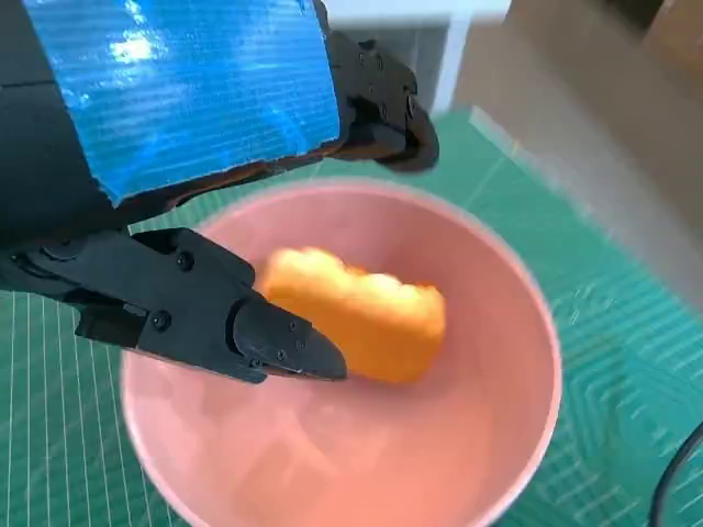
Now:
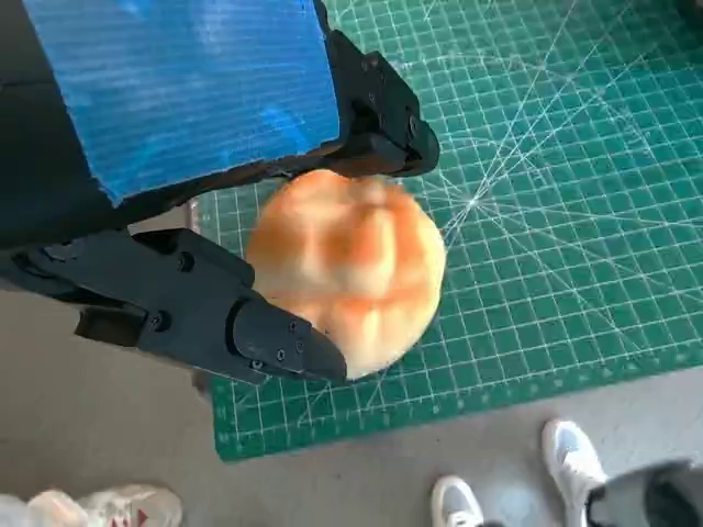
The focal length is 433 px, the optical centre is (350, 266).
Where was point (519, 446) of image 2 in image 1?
out of view
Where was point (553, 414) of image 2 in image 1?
out of view
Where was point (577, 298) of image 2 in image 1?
out of view
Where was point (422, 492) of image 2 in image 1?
out of view
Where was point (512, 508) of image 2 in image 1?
out of view
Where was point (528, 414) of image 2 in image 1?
out of view
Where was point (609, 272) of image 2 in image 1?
out of view
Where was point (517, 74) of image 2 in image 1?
out of view
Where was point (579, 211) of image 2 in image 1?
out of view
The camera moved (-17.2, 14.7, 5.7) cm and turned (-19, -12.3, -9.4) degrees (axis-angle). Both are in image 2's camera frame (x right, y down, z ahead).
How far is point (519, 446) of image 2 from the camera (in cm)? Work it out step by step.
Same point in image 1: out of view, so can't triangulate
Estimated depth ≈ 45.5 cm
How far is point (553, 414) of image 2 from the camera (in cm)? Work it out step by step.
Same point in image 1: out of view, so can't triangulate
Estimated depth ≈ 46.3 cm
